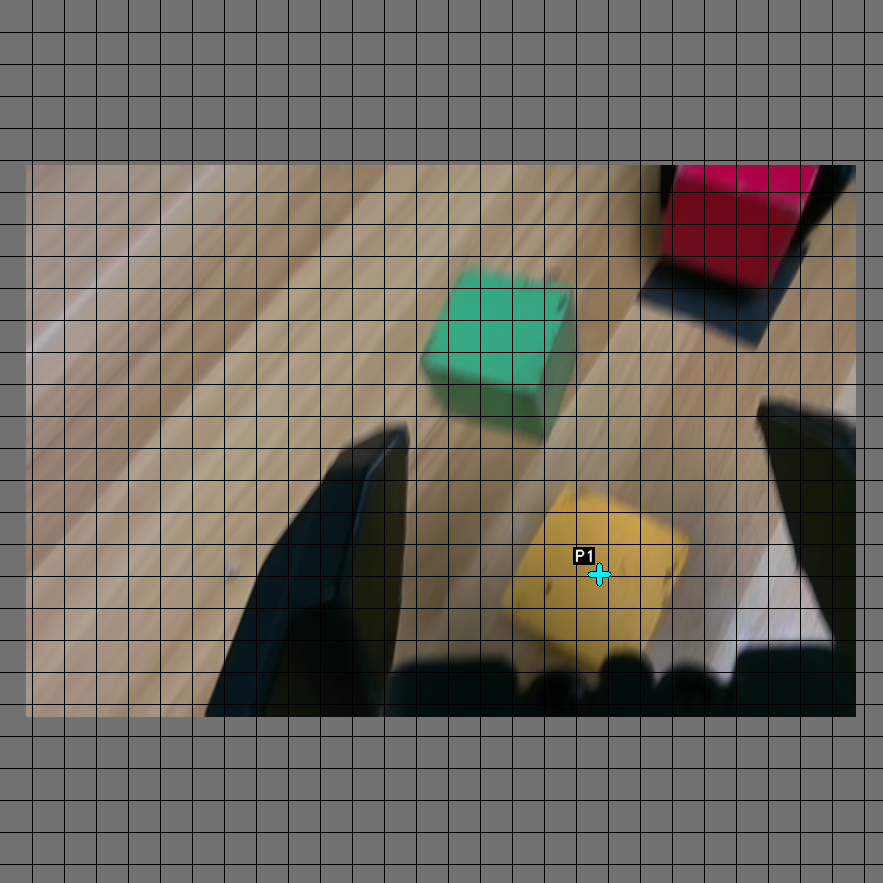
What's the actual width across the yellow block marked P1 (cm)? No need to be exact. 4 centimetres
